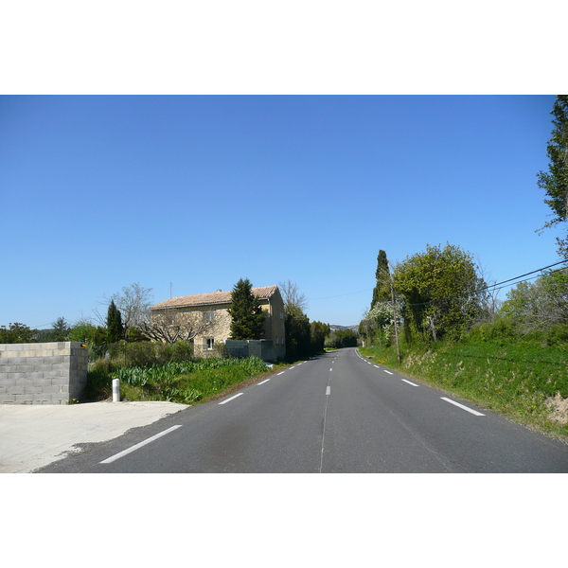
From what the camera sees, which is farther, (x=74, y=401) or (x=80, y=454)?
(x=74, y=401)

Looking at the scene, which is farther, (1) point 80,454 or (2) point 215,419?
(2) point 215,419

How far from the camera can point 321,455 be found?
5211 mm

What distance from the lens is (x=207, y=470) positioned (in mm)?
4781

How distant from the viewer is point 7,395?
10844 millimetres

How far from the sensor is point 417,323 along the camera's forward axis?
25078mm

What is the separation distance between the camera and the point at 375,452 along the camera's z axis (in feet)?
17.3

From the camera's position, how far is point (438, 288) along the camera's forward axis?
23.3 meters

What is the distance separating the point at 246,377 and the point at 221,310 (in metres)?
21.1

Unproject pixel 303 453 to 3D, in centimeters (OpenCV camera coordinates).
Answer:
(26, 229, 531)

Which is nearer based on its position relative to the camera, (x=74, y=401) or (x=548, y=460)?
(x=548, y=460)

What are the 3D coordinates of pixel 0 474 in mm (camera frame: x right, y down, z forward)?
(-3561, 2395, 4961)

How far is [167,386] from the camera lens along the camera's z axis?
13.0 meters

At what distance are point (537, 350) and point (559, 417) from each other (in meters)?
4.59

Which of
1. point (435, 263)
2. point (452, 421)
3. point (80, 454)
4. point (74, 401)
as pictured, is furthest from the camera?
point (435, 263)

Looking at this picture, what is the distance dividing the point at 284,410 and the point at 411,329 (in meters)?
19.4

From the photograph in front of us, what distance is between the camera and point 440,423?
704cm

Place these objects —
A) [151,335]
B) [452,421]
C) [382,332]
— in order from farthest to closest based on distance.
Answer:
1. [382,332]
2. [151,335]
3. [452,421]

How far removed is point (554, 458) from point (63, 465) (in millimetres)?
6258

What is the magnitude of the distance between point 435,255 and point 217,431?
836 inches

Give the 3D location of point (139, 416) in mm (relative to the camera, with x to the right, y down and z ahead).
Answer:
(-3295, 3014, 9016)

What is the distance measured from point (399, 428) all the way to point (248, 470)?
3158 millimetres

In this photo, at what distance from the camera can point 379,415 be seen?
806 centimetres
